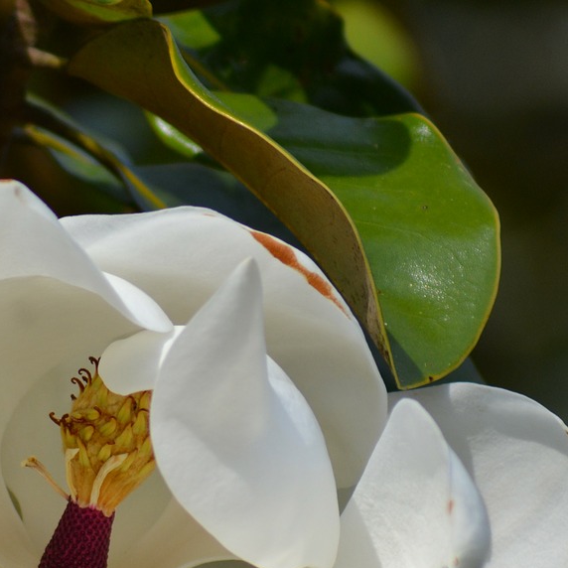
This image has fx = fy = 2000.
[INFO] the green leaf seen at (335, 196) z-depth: 45.0 cm.
